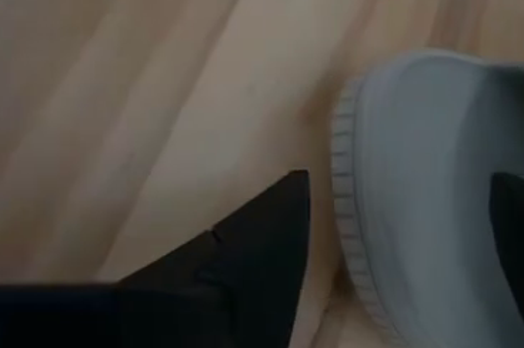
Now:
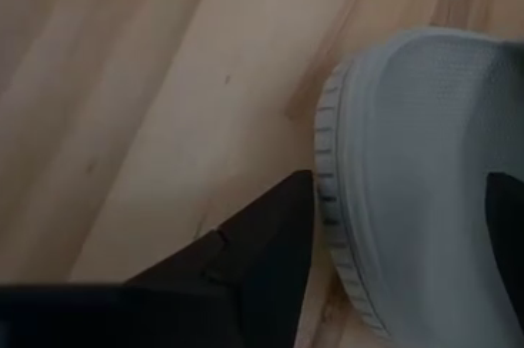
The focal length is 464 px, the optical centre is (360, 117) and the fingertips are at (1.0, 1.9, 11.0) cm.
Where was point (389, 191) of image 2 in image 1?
[396, 189]
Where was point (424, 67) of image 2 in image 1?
[427, 83]
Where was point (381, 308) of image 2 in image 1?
[386, 297]
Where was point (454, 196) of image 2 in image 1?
[449, 199]
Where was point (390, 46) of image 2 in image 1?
[399, 63]
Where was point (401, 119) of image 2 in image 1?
[408, 126]
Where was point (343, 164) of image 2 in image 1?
[359, 164]
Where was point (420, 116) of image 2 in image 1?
[423, 125]
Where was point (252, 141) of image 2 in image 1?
[269, 143]
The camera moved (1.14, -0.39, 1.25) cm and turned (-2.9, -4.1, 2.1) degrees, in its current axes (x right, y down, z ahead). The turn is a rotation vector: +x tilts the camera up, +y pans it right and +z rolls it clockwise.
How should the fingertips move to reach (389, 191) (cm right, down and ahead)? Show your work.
Same point in image 1: (396, 189)
Lens distortion: small
Without the rotation = (396, 189) rotated by (2.9, 4.1, -2.1) degrees = (432, 164)
Disparity in x = 432 − 389 = 43 px
Pixels from centre = 432 − 360 = 72 px
Depth = (focal length × move right − pixels from centre × move ahead) ÷ disparity = (464 × 1.14 − 72 × 1.25) ÷ 43 = (528.96 − 90) ÷ 43 = 438.96 ÷ 43 = 10.2 cm
Right of the camera = (x − centre x) × depth ÷ focal length = (389 − 360) × 10.2 ÷ 464 = 0.6 cm
Down from the camera = (y − centre y) × depth ÷ focal length = (191 − 117) × 10.2 ÷ 464 = 1.6 cm
From the fingertips = (right, down, depth) − fingertips = (0.6, 1.6, 10.2) − (1.0, 1.9, 11.0) = (-0.4, -0.3, -0.8) cm
Between the fingers? yes
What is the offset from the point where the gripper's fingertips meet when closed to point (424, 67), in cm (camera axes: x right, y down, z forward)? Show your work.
Same point in image 1: (427, 83)
Lens distortion: small
Without the rotation = (427, 83) rotated by (2.9, 4.1, -2.1) degrees = (460, 56)
Disparity in x = 460 − 424 = 36 px
Pixels from centre = 460 − 360 = 100 px
Depth = (focal length × move right − pixels from centre × move ahead) ÷ disparity = (464 × 1.14 − 100 × 1.25) ÷ 36 = (528.96 − 125) ÷ 36 = 403.96 ÷ 36 = 11.2 cm
Right of the camera = (x − centre x) × depth ÷ focal length = (424 − 360) × 11.2 ÷ 464 = 1.5 cm
Down from the camera = (y − centre y) × depth ÷ focal length = (67 − 117) × 11.2 ÷ 464 = -1.2 cm
From the fingertips = (right, down, depth) − fingertips = (1.5, -1.2, 11.2) − (1.0, 1.9, 11.0) = (0.5, -3.1, 0.2) cm
Between the fingers? no
